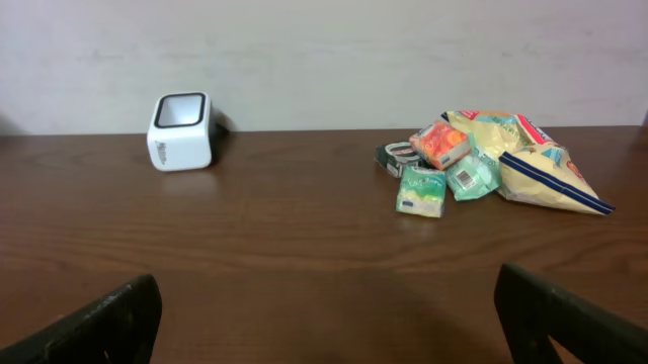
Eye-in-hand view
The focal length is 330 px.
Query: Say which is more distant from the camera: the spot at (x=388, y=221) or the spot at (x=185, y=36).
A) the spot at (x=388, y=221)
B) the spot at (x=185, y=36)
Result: B) the spot at (x=185, y=36)
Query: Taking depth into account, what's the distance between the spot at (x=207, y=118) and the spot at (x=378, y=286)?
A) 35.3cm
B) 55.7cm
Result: A) 35.3cm
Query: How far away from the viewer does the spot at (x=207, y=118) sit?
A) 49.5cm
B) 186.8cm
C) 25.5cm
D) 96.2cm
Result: A) 49.5cm
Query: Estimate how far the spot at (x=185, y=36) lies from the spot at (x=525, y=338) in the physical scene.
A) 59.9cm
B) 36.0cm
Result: A) 59.9cm
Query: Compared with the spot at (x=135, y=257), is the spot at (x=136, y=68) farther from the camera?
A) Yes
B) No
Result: A) Yes
